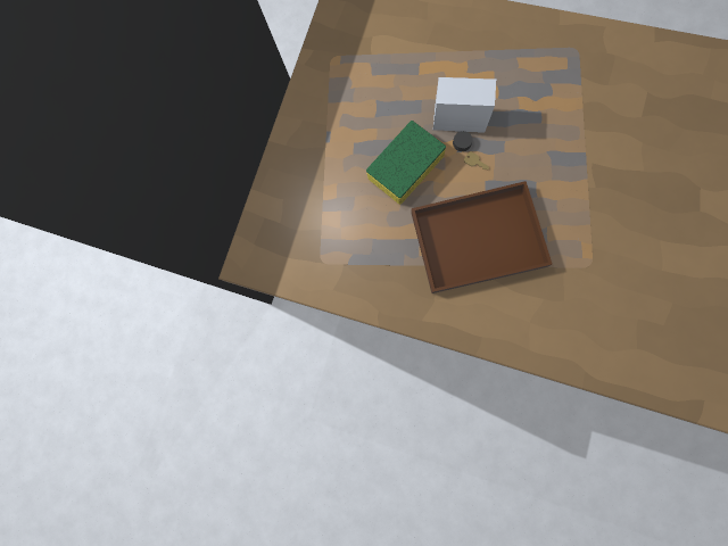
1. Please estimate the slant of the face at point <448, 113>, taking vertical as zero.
0 degrees
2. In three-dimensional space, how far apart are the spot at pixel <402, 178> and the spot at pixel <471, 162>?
120 mm
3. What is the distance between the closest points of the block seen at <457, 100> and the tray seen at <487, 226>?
103 mm
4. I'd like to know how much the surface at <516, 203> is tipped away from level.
0 degrees
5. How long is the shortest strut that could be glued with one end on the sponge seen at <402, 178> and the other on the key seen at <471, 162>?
32 mm
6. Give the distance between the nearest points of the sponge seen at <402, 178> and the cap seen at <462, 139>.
21 mm
